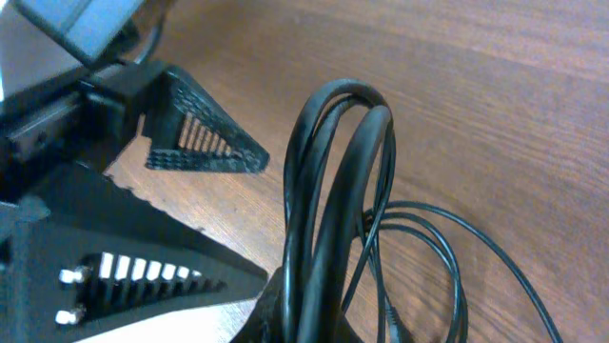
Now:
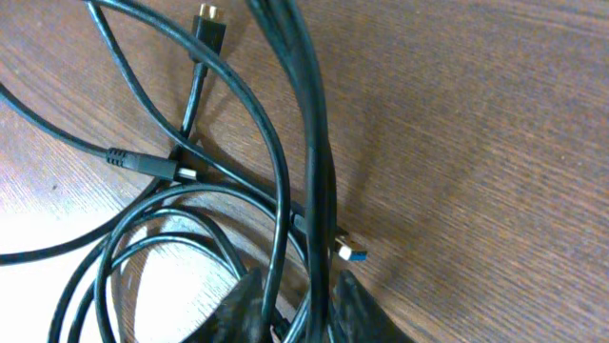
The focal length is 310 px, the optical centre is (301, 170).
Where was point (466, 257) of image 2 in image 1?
[476, 254]
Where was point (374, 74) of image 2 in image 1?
[432, 168]
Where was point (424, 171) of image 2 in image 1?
[457, 215]
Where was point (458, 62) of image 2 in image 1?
[472, 167]
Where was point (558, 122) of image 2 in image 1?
[516, 198]
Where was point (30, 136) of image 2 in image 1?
[215, 178]
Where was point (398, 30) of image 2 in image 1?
[444, 149]
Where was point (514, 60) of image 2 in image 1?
[497, 169]
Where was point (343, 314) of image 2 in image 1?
on the gripper
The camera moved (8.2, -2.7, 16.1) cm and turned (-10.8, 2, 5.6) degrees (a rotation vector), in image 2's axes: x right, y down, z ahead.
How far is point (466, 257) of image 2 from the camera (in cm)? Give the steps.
Same point in image 1: (476, 254)
Lens distortion: small
Corrected for the turn = (476, 254) rotated by (10.8, -2, -5.6) degrees = (462, 177)
Shift in y = 177 - 257 = -80 px
Pixels from centre = 177 - 170 = 7 px
Depth = (focal length × move down - pixels from centre × move ahead) / shift = (310 × (-2.7) - 7 × 16.1) / (-80) = (-837 - 112.7) / (-80) = -949.7 / (-80) = 11.9 cm
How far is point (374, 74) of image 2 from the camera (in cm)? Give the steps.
Same point in image 1: (432, 168)
Lens distortion: small
Corrected for the turn = (432, 168) rotated by (10.8, -2, -5.6) degrees = (419, 97)
Shift in x = 419 - 374 = 45 px
Pixels from centre = 419 - 301 = 118 px
Depth = (focal length × move right - pixels from centre × move ahead) / shift = (310 × 8.2 - 118 × 16.1) / 45 = (2542 - 1899.8) / 45 = 642.2 / 45 = 14.3 cm
